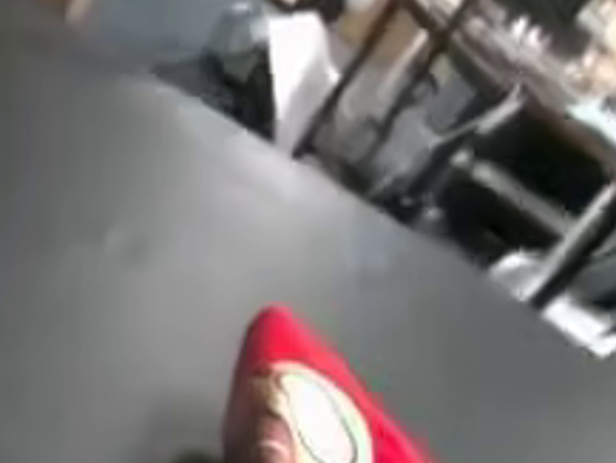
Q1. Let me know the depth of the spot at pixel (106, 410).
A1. The camera is separated from the spot at pixel (106, 410) by 27.9cm.

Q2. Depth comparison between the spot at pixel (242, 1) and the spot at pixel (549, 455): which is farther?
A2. From the camera's viewpoint, the farther of the spot at pixel (242, 1) and the spot at pixel (549, 455) is the spot at pixel (242, 1).

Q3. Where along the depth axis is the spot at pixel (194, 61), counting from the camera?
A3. The spot at pixel (194, 61) lies at roughly 370.1cm from the camera.

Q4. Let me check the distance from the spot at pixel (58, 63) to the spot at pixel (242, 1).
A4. In the real scene, the spot at pixel (58, 63) and the spot at pixel (242, 1) are separated by 503.8cm, point to point.

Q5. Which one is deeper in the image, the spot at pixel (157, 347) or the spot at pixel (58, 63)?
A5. As for the spot at pixel (58, 63) and the spot at pixel (157, 347), the farther away is the spot at pixel (58, 63).

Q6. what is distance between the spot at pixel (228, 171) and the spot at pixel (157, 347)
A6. Going straight from the spot at pixel (228, 171) to the spot at pixel (157, 347) covers 20.1cm.

